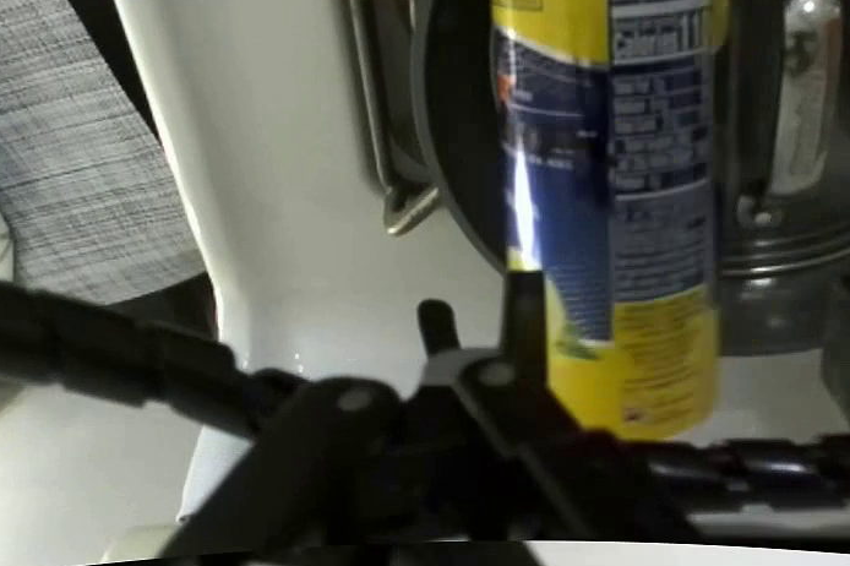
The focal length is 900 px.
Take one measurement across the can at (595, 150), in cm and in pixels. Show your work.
True span ≈ 4.9 cm
Edge pixels: (503, 150), (714, 150)
Span in the image = 714 - 503 = 211 px
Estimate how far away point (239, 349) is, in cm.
38.4
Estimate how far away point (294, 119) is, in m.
0.33
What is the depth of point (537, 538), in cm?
9.6
